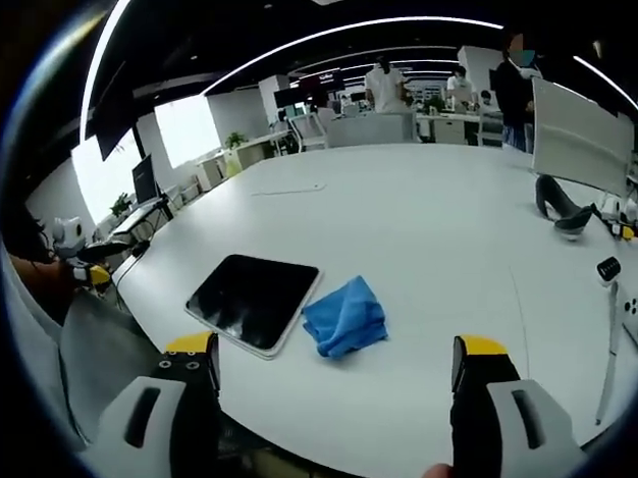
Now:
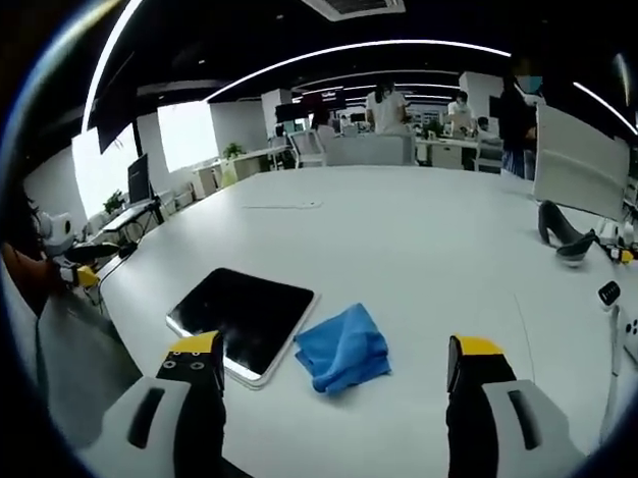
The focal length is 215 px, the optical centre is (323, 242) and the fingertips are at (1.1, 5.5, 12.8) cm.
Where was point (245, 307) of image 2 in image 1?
[256, 288]
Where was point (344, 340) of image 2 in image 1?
[345, 308]
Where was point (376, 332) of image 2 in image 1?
[375, 302]
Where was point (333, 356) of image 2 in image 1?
[336, 323]
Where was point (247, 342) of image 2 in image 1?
[259, 319]
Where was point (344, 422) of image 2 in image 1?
[348, 383]
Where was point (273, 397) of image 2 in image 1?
[284, 365]
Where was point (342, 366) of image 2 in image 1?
[343, 331]
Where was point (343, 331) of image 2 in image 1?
[345, 301]
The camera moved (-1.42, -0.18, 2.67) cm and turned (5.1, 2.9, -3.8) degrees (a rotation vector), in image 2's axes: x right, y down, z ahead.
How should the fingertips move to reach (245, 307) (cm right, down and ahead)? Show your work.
Same point in image 1: (256, 288)
Lens distortion: small
With the camera's turn undone = (256, 288) rotated by (-5.1, -2.9, 3.8) degrees = (238, 304)
Shift in x = 238 - 245 = -7 px, too small to triangulate
Estimated depth ≈ 29.1 cm
Right of the camera ≈ -11.5 cm
Down from the camera ≈ 9.6 cm
Offset = (right, down, depth) - fingertips = (-11.5, 9.6, 29.1) - (1.1, 5.5, 12.8) = (-12.6, 4.1, 16.3) cm
If I closed now, would that point be between the fingertips? no
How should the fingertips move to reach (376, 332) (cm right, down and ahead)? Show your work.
Same point in image 1: (375, 302)
Lens distortion: too large to triangulate
Estimated depth ≈ 20.3 cm
Right of the camera ≈ 5.5 cm
Down from the camera ≈ 9.3 cm
Offset = (right, down, depth) - fingertips = (5.5, 9.3, 20.3) - (1.1, 5.5, 12.8) = (4.4, 3.8, 7.5) cm
If I closed now, would that point be between the fingertips? no
